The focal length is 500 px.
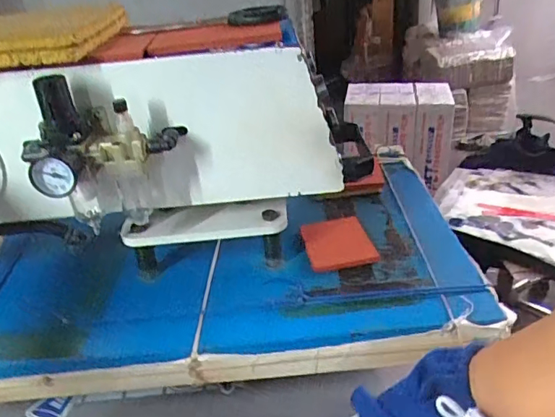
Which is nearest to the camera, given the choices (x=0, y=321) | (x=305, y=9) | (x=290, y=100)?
(x=290, y=100)

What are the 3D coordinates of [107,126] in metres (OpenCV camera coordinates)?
(-0.169, -0.082, 0.496)

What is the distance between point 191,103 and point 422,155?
6.371 ft

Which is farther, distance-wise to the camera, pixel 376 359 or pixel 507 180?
pixel 507 180

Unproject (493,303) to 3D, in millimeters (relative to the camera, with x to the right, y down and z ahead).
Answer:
(222, 98, 513)

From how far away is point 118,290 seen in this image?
56.9 centimetres

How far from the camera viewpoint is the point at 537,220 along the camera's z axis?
1.530m

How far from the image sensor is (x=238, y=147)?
0.521 m

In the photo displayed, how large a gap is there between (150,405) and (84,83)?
1.186ft

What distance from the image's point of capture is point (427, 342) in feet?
1.631

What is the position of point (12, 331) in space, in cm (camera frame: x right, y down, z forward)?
(-28.8, 13.4, 54.3)

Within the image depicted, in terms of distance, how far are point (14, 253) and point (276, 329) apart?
0.360 meters

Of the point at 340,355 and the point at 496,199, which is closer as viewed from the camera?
the point at 340,355

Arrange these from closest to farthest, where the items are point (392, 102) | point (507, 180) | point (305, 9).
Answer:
1. point (305, 9)
2. point (507, 180)
3. point (392, 102)

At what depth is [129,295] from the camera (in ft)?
1.845

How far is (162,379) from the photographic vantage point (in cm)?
50.9

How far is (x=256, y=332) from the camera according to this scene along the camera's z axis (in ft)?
1.672

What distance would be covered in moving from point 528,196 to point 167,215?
1.470 metres

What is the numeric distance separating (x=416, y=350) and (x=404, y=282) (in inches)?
3.05

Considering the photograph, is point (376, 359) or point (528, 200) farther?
point (528, 200)

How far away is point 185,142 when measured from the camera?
51.3 cm

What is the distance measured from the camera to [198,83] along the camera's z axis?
47.5 cm

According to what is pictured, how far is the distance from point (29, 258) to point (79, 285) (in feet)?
0.293
